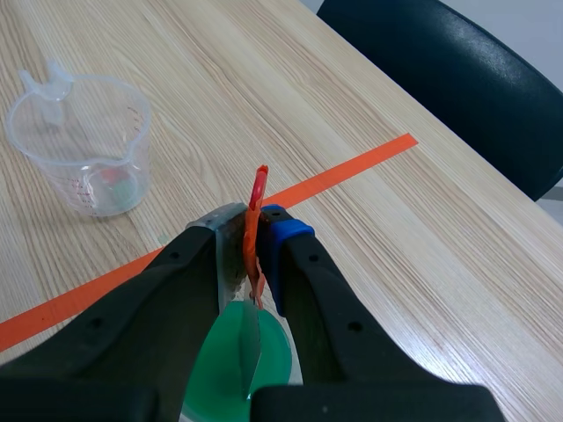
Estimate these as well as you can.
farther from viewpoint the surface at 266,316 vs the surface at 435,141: the surface at 435,141
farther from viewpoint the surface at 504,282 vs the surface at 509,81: the surface at 509,81
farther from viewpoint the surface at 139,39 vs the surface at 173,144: the surface at 139,39
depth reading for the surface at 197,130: 379 millimetres
